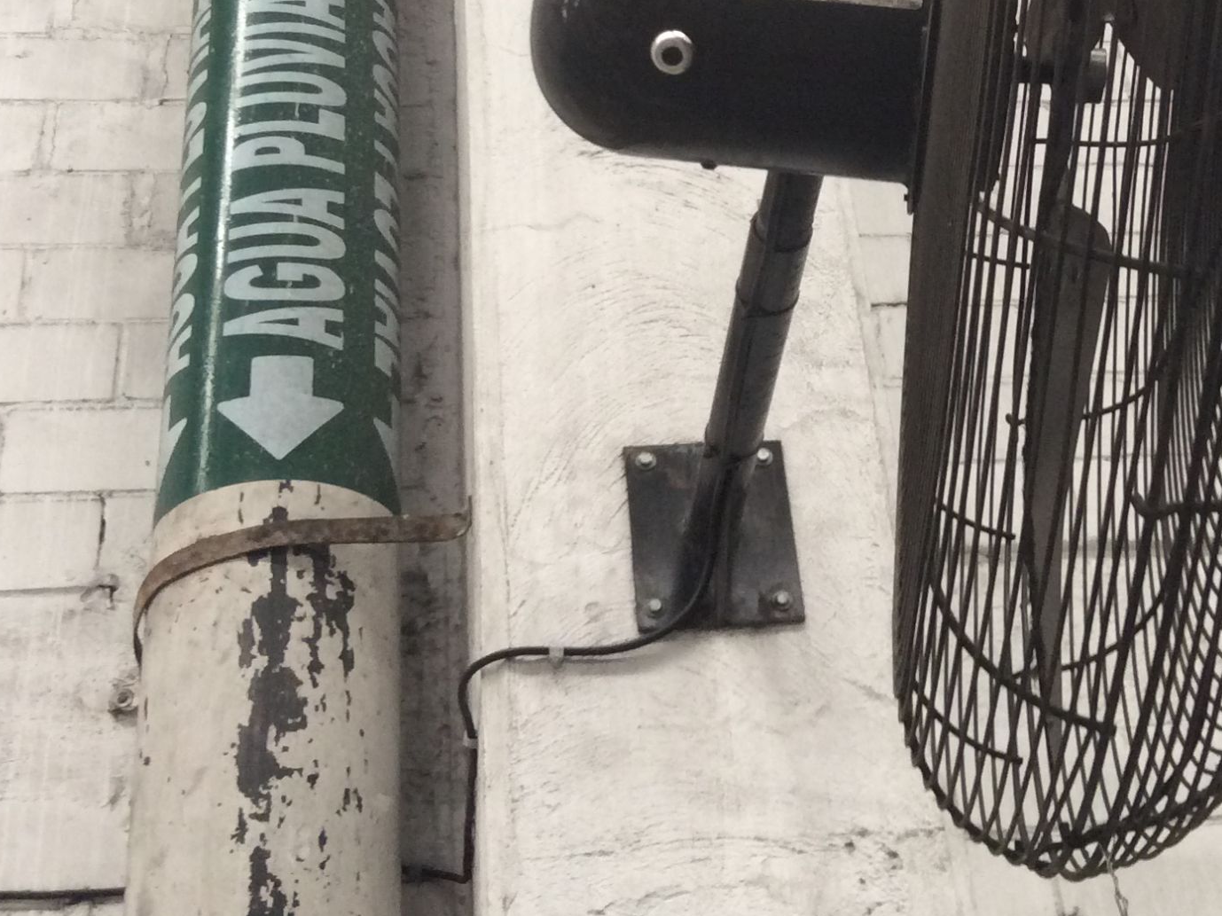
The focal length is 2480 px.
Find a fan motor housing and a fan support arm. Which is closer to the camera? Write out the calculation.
Fan motor housing: pixel (736, 39), depth ≈ 115.4 cm
Fan support arm: pixel (732, 458), depth ≈ 146.2 cm
Comparison: 115.4 < 146.2
Answer: fan motor housing
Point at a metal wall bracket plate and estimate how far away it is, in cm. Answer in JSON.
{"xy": [753, 539], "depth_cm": 154.4}
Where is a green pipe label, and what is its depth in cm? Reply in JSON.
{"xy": [290, 197], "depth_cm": 164.6}
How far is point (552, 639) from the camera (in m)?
1.508
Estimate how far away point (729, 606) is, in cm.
152.0
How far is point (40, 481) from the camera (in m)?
1.764
